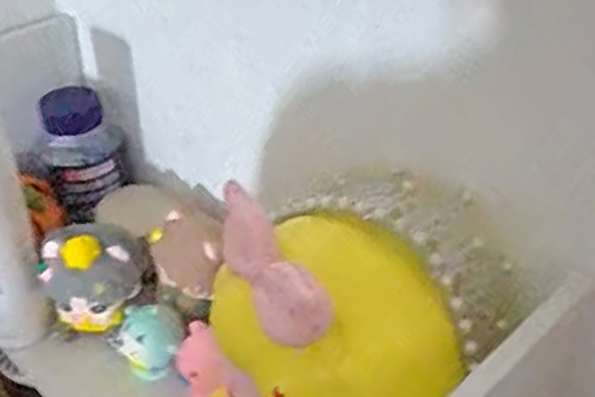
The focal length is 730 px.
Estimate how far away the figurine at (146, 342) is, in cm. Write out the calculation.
Edge pixels: (107, 337), (184, 337)
Real size ≈ 5.0 cm
Size in the image = 184 - 107 = 77 px
Depth = focal length × real size / size in the image = 730 × 5.0 / 77 = 47.4 cm
